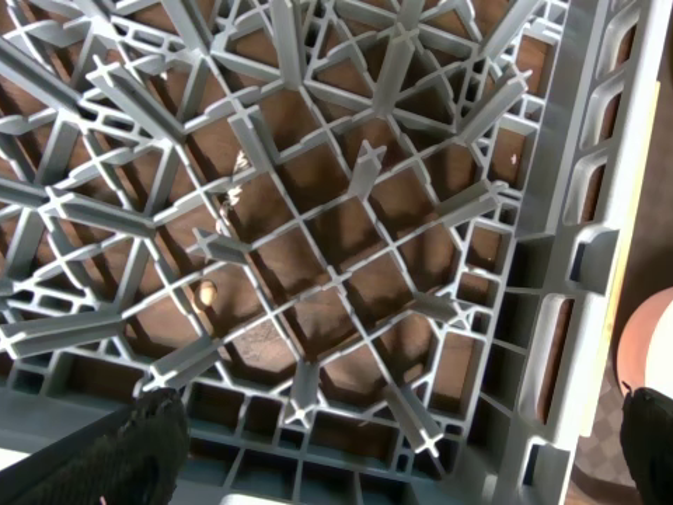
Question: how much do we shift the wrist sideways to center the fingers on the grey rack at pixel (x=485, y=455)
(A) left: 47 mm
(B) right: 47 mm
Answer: B

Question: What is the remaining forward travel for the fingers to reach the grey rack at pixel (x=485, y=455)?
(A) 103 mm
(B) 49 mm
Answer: A

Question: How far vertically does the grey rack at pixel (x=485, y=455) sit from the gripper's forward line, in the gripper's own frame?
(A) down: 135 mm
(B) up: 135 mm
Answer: A

